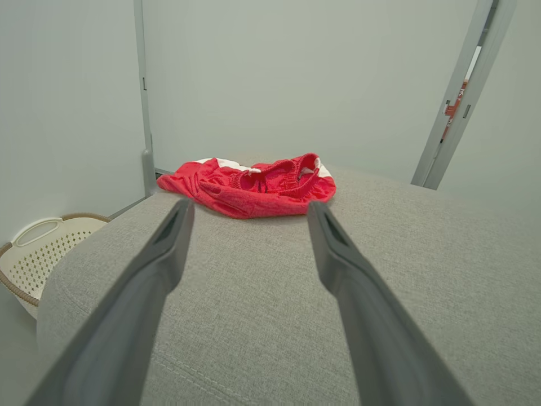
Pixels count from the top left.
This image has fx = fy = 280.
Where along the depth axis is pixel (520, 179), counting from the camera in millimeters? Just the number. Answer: 784
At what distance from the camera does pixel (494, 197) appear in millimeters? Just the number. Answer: 824
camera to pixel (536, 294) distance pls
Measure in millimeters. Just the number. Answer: 313
